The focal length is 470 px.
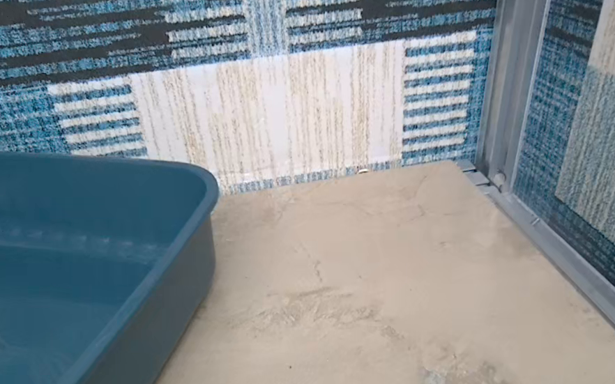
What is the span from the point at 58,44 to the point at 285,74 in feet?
0.650

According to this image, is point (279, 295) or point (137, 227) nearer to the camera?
point (279, 295)

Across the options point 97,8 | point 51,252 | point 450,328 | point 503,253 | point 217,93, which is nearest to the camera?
point 450,328

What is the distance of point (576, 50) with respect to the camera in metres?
0.396

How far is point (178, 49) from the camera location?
0.449 m

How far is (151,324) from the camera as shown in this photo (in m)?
0.243

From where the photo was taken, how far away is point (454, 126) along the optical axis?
52.4 centimetres

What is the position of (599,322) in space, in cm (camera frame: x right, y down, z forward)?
(18.5, 7.8, 28.8)

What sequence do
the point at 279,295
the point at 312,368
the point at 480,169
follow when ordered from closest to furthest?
1. the point at 312,368
2. the point at 279,295
3. the point at 480,169

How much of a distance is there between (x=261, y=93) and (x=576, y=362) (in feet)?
1.131

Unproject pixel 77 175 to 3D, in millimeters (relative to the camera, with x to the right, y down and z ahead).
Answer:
(-182, -9, 378)

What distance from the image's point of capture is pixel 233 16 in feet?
1.471

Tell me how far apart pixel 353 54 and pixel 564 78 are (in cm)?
18.7

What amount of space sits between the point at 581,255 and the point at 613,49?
154mm

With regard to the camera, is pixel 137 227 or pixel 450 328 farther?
pixel 137 227

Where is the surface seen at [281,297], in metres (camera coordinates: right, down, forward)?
(-0.019, 0.072, 0.331)

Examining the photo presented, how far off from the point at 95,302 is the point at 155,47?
220 mm

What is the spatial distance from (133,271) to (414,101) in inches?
12.58

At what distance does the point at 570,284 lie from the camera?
325 mm

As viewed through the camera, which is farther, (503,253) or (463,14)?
(463,14)

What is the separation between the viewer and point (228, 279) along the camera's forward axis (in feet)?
1.159

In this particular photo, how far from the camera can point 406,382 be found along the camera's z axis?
0.258m

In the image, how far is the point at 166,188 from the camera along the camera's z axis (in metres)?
0.357
